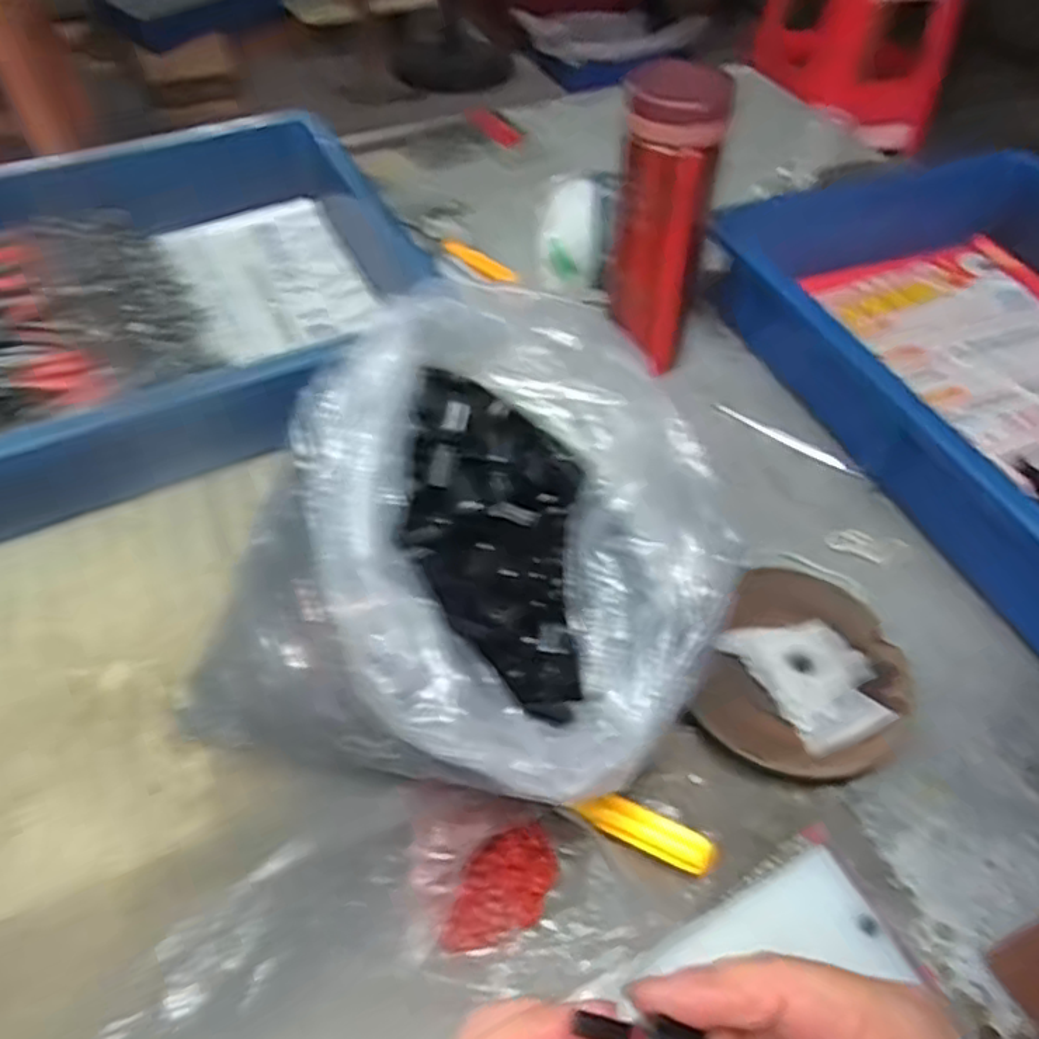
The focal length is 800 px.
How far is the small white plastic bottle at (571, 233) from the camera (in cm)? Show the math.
Edges: (580, 175), (568, 291)
Real size ≈ 8.6 cm
Size in the image = √((580 - 568)² + (291 - 175)²) = 117 px
Distance = focal length × real size / size in the image = 800 × 8.6 / 117 = 58.8 cm
